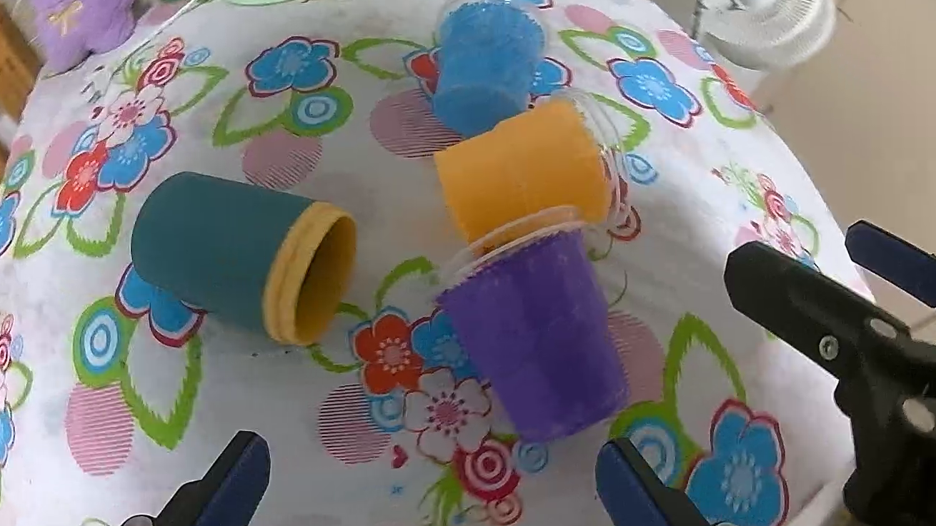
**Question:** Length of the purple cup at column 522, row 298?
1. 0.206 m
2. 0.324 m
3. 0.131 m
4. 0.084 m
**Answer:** 4

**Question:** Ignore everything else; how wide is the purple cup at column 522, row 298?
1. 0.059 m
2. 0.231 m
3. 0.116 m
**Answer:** 1

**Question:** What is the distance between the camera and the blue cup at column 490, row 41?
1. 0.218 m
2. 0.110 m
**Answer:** 1

